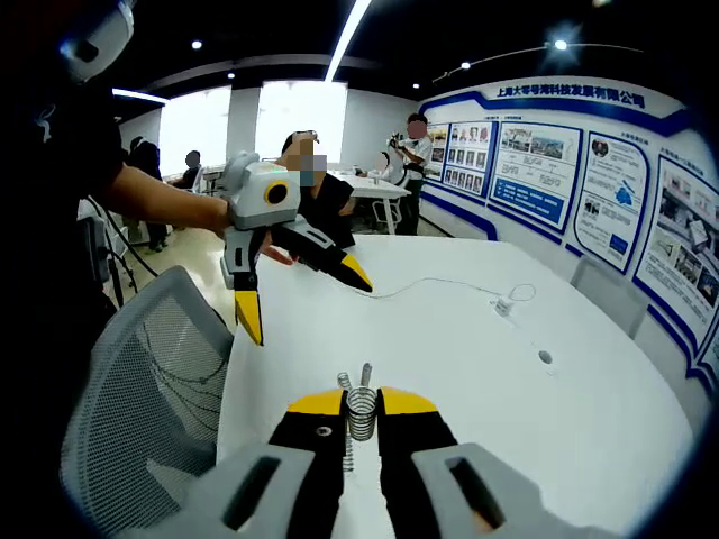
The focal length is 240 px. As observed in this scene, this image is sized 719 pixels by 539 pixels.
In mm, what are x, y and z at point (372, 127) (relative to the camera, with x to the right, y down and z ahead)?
(174, -3016, 4047)

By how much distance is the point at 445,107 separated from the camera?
10.210ft

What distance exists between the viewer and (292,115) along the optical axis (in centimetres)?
359.8

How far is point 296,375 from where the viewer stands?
0.323m

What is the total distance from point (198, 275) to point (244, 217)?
2.298 m

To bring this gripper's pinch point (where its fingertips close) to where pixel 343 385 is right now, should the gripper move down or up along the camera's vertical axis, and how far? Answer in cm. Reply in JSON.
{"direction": "down", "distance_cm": 9.0}

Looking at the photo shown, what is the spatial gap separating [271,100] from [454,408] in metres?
5.083

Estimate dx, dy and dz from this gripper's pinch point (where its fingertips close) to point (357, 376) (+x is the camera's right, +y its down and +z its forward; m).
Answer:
(-0.013, 0.087, 0.211)

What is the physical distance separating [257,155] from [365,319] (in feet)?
1.131

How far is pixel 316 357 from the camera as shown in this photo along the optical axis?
0.361m

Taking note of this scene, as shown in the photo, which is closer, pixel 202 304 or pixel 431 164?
pixel 202 304

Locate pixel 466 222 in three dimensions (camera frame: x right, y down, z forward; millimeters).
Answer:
(1478, -797, 3114)

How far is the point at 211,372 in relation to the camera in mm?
305

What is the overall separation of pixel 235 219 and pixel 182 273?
175 mm

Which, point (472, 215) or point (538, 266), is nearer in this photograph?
point (538, 266)

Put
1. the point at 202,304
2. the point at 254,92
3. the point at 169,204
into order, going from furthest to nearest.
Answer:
1. the point at 254,92
2. the point at 202,304
3. the point at 169,204

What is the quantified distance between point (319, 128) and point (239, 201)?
4670 mm

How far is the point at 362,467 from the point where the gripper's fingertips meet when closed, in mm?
178

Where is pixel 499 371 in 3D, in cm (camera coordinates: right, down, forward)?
(24.4, 16.7, 35.3)

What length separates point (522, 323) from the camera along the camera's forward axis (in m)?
0.483

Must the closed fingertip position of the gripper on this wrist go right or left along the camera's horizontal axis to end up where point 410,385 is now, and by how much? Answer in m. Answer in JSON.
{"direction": "right", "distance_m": 0.067}

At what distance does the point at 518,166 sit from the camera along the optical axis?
6.616 feet

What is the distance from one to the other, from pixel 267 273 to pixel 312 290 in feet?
0.472

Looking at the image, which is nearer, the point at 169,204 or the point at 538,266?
the point at 169,204

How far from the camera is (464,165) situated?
2.974m

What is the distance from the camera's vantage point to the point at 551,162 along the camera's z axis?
1574 millimetres

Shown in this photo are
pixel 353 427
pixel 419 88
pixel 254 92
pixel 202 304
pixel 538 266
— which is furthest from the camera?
pixel 419 88
